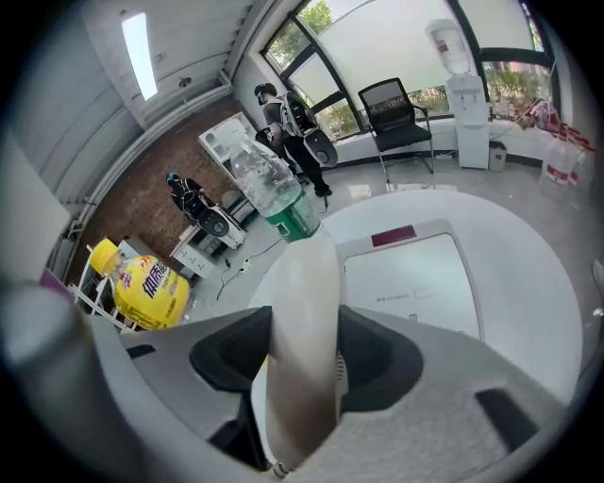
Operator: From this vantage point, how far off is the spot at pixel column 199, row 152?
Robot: 86.9 inches from the camera.
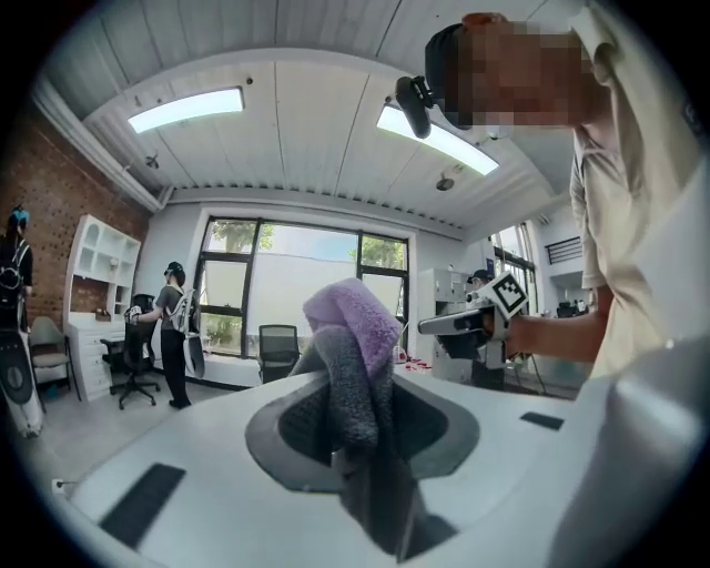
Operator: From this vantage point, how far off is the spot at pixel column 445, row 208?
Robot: 99.1 inches from the camera.
